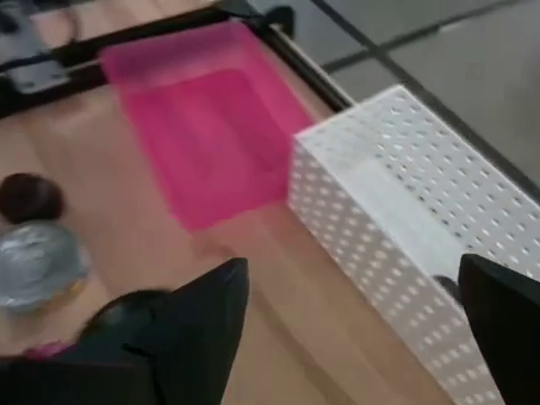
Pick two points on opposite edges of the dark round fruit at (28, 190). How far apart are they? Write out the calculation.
Physical span ~ 4.6 cm
Endpoints: (27, 173), (31, 219)
Span in the image = sqrt((31 - 27)**2 + (219 - 173)**2) = 46 px
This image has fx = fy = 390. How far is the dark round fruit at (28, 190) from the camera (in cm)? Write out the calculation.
Distance = focal length * physical span / span in the image = 390 * 4.6 / 46 = 39.0 cm
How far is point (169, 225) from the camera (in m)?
0.426
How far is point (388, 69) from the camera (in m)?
2.003
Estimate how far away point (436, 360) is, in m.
0.354
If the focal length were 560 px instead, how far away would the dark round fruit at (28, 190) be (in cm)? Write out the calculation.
Distance = focal length * physical span / span in the image = 560 * 4.6 / 46 = 56.0 cm
